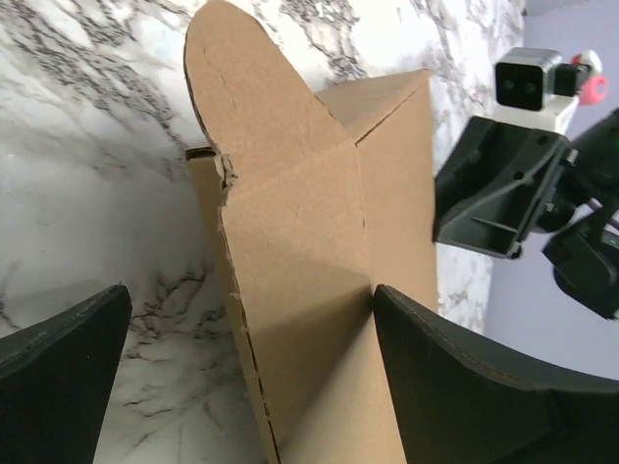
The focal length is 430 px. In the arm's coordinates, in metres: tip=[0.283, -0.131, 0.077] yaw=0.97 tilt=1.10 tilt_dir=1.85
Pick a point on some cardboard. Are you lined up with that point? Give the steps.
Cardboard: pixel (311, 169)
Going straight down, the gripper lands at: (250, 294)
Gap right in the image ≈ -0.008 m (measured parallel to the ground, though from here the point appears right of the landing spot)
Gap up in the image ≈ 0.042 m
Image right, in the arm's axes = (cos(yaw), sin(yaw)) = (cos(0.97), sin(0.97)) = (0.565, 0.825)
Image up, in the arm's axes = (-sin(yaw), cos(yaw)) = (-0.825, 0.565)
Move = gap right × image right + gap up × image up = -0.008 × (0.565, 0.825) + 0.042 × (-0.825, 0.565) = (-0.039, 0.017) m
New position = tip + move = (0.283, -0.131) + (-0.039, 0.017) = (0.244, -0.114) m
Distance to move = √((-0.039)² + 0.017²) = 0.043 m
Lined up (within 0.02 m)? 0.043 ≥ 0.02, so no
